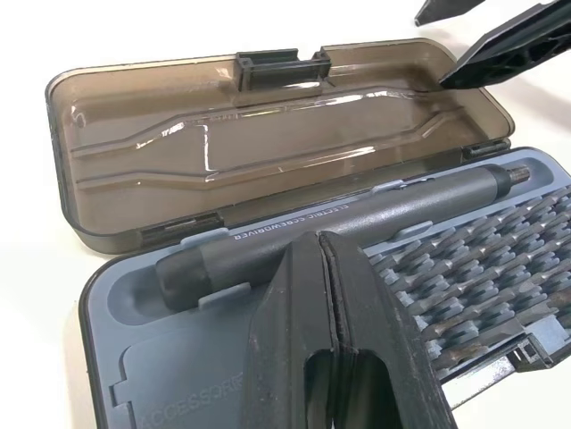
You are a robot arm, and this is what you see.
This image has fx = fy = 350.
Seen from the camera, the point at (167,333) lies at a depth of 0.108 metres.
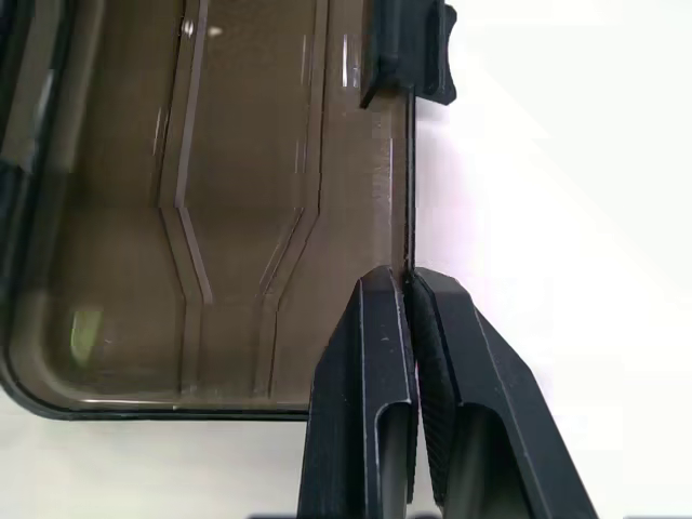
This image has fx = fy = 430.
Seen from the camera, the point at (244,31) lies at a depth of 0.133 metres.
